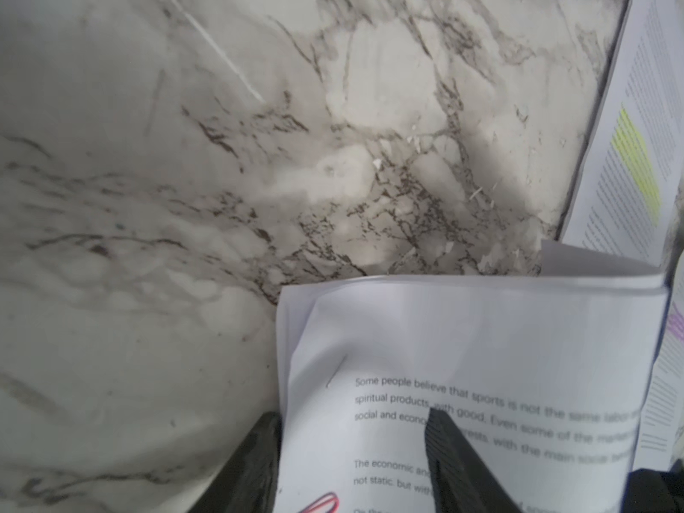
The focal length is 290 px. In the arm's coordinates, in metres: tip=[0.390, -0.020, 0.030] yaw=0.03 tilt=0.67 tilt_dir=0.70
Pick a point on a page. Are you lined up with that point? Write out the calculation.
Page: at (617, 221)
Going straight down, the gripper lands at: (340, 414)
Offset right in the image ~ 0.259 m
Offset up in the image ~ 0.070 m
Image right, in the arm's axes = (cos(yaw), sin(yaw)) = (cos(0.03), sin(0.03)) = (1.000, 0.030)
Image up, in the arm's axes = (-sin(yaw), cos(yaw)) = (-0.030, 1.000)
Move = offset right * image right + offset up * image up = 0.259 * (1.000, 0.030) + 0.070 * (-0.030, 1.000) = (0.257, 0.078) m
Goal = tip + move = (0.390, -0.020) + (0.257, 0.078) = (0.647, 0.058) m
Distance to move = sqrt(0.257**2 + 0.078**2) = 0.269 m
Lined up (within 0.02 m)? 0.269 >= 0.02, so no
